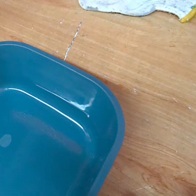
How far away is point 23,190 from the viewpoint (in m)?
0.23

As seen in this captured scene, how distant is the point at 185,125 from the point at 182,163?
0.04 m

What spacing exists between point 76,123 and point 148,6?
20.9 centimetres

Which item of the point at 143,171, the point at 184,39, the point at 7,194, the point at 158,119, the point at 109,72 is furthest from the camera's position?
the point at 184,39

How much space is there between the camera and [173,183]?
0.28m

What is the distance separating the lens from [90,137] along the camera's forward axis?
276 millimetres

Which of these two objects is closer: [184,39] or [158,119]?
[158,119]

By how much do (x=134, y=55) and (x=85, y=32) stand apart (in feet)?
0.24

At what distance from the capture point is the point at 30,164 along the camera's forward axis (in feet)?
0.82

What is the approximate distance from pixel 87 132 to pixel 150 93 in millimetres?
94

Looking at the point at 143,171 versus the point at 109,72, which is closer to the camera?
the point at 143,171

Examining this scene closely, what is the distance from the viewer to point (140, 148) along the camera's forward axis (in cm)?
28.9

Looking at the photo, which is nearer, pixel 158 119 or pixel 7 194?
pixel 7 194

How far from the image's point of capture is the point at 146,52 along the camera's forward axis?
1.197 feet

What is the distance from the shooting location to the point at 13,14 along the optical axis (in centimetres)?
36.8

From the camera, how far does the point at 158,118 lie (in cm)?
31.3

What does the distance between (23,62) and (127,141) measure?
138 millimetres

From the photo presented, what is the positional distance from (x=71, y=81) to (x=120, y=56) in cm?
11.7

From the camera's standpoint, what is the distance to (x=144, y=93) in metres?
0.33

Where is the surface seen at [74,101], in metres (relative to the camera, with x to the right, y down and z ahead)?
(-0.027, 0.004, 0.273)

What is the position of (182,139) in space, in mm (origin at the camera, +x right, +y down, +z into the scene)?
(81, 41, 305)

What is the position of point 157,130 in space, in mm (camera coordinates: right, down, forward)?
(58, 33, 305)

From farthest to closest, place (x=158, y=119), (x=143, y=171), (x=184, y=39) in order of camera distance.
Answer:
(x=184, y=39)
(x=158, y=119)
(x=143, y=171)
